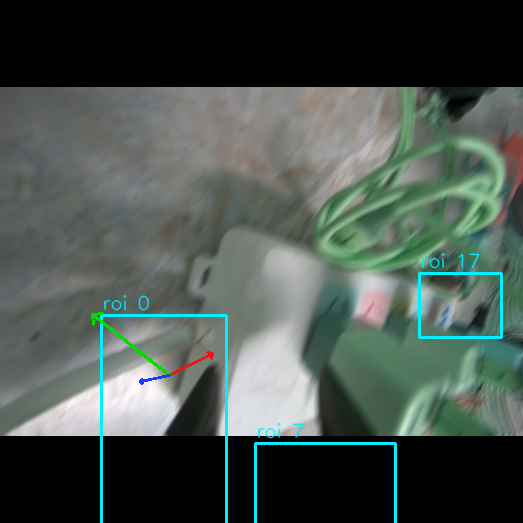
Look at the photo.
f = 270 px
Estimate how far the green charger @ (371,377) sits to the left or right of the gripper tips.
3.8 cm to the right or so.
